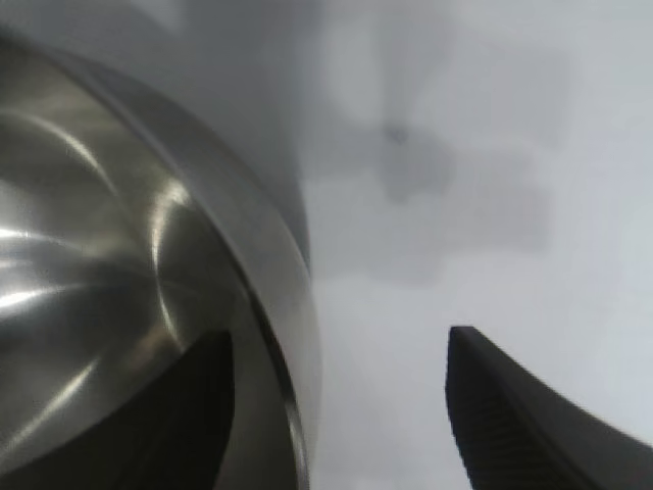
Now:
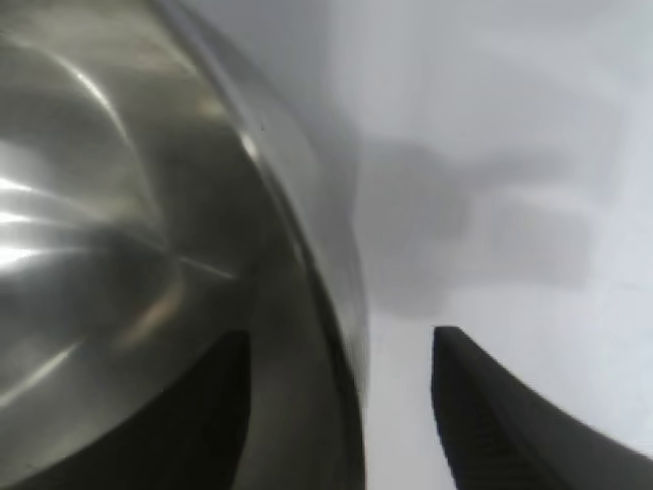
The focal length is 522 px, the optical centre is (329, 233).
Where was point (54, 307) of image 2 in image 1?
out of view
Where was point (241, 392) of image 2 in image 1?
on the gripper
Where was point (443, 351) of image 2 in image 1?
on the gripper
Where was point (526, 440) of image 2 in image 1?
on the gripper
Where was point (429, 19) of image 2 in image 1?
out of view
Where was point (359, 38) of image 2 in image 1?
out of view
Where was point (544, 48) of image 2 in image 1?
out of view
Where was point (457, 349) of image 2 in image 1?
on the gripper
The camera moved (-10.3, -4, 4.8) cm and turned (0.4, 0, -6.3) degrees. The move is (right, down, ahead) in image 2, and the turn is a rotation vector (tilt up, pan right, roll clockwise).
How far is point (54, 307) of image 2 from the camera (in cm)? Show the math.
Match in image 1: out of view, so can't triangulate
Estimated depth ≈ 15.5 cm
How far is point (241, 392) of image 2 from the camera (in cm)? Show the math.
Match in image 1: it moves with the camera, so can't triangulate
Estimated depth ≈ 11.1 cm
